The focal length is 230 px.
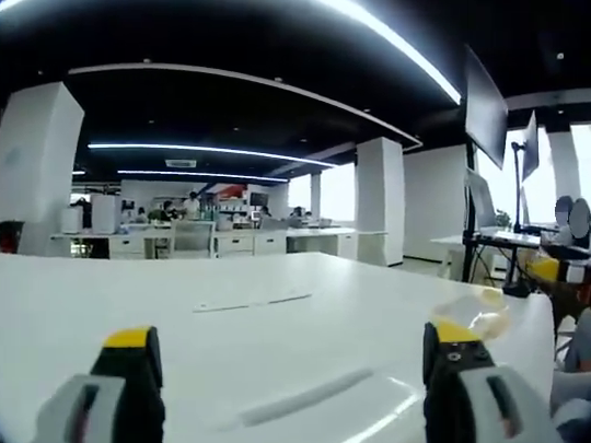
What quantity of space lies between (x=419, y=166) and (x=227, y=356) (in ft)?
18.515

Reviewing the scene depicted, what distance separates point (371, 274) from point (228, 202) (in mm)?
4938

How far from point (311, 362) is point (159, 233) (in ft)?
7.967

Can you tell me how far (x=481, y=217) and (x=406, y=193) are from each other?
490.1 centimetres

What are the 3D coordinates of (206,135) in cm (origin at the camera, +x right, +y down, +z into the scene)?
(-177.2, -173.5, 414.5)

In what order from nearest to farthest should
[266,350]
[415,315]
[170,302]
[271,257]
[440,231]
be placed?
[266,350] → [415,315] → [170,302] → [271,257] → [440,231]

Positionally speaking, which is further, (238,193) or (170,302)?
(238,193)

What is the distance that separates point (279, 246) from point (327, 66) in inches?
93.07

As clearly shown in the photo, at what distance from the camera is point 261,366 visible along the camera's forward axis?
26.3 cm

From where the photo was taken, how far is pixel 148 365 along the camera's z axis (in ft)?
0.210

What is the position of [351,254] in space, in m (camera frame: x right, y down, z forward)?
(0.838, 0.485, 3.337)

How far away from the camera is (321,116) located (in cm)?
375.9

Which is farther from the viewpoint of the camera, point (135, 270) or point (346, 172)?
point (346, 172)

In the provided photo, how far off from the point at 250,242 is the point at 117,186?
15.588 ft

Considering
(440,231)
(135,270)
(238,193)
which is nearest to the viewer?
(135,270)

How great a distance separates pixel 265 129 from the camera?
417.7 cm

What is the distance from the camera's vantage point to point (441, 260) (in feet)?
13.816

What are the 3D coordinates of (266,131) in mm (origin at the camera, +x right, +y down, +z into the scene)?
(-562, -1767, 4282)

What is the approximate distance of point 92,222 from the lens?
1.729 meters

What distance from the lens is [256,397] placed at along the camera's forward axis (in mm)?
199

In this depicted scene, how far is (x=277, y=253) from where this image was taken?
8.873 feet

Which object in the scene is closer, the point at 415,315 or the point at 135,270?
the point at 415,315

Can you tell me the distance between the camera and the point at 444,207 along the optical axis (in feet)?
13.889
